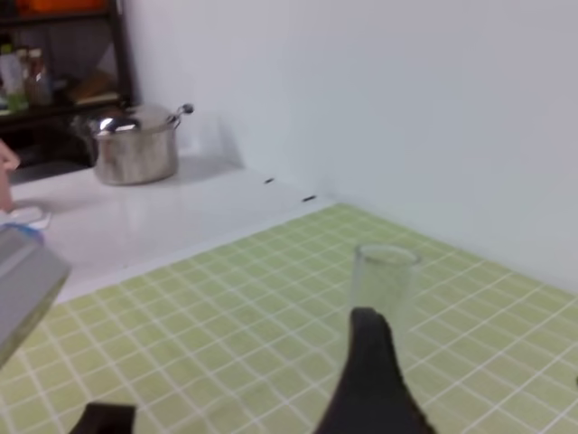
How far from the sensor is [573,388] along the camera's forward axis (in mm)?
568

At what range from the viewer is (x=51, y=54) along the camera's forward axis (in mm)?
1682

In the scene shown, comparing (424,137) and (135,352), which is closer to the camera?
(135,352)

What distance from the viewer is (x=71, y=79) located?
174.1cm

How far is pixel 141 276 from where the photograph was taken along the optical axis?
32.05 inches

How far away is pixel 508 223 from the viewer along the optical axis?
0.782 m

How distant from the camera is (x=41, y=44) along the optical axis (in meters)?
1.655

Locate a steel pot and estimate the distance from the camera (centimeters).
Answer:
(135, 148), 114.8 centimeters

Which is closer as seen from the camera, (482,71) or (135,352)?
(135,352)

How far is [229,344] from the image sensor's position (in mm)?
652

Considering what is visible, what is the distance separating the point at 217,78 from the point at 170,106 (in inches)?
10.37

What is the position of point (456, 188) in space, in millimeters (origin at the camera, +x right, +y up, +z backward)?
(268, 67, -834)

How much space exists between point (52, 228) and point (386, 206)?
1.960ft

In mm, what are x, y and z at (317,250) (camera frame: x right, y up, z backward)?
(60, -28, -861)

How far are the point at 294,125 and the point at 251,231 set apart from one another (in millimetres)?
266

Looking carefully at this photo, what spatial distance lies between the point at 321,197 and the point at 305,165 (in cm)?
7.6

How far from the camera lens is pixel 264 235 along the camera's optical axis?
0.922 meters

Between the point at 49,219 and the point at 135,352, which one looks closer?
the point at 135,352
